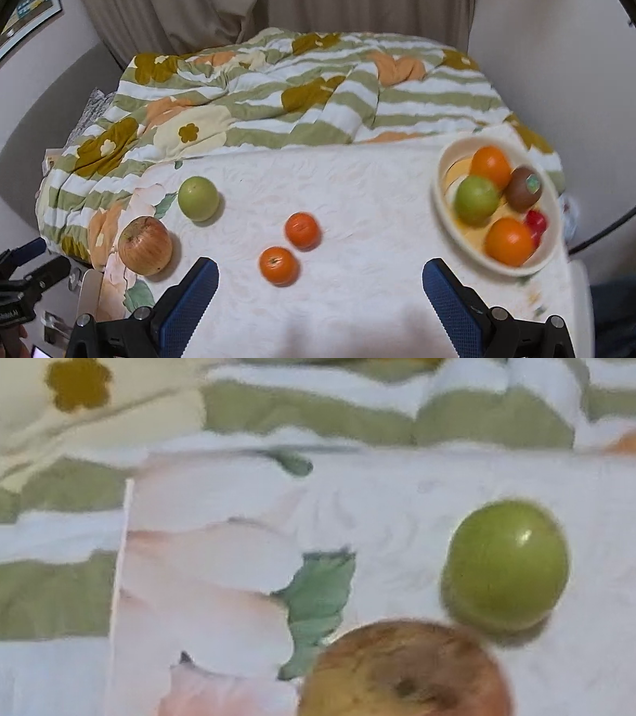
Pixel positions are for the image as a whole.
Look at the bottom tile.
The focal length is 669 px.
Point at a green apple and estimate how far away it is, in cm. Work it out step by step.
Pixel: (506, 565)
Endpoints: (450, 541), (561, 594)
Size in the image = √((561 − 450)² + (594 − 541)²) = 123 px
Real size ≈ 5.1 cm
Depth = focal length × real size ÷ size in the image = 669 × 5.1 ÷ 123 = 27.7 cm
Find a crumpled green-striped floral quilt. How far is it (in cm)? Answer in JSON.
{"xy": [111, 389], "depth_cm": 60.4}
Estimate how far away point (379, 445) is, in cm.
59.1
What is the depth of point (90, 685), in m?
0.455
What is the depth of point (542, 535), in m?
0.258
